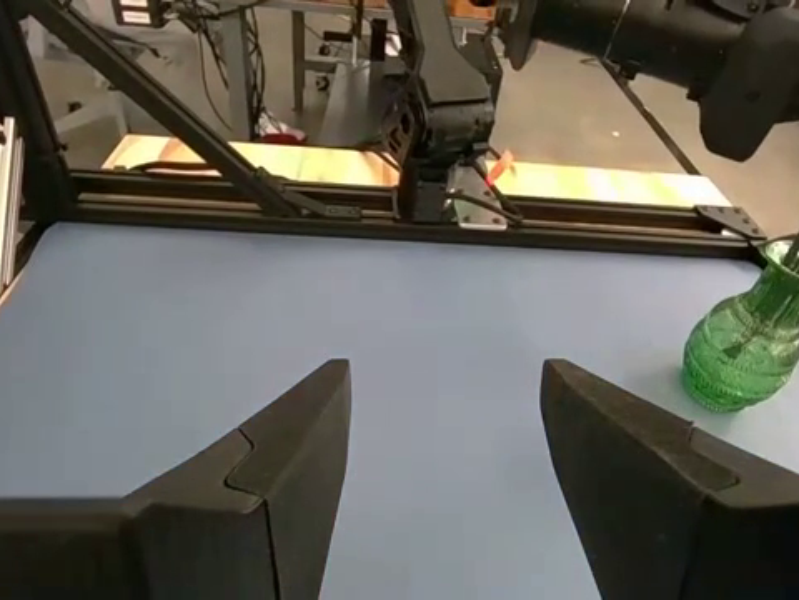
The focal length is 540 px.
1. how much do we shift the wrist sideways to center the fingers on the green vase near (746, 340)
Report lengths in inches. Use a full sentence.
Lining my fingers up with the green vase near (746, 340) takes a sideways move of 9 inches right.
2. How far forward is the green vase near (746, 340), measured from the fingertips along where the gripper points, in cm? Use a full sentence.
Moving straight along its axis, the tool tip reaches the level of the green vase near (746, 340) after 25 centimetres.
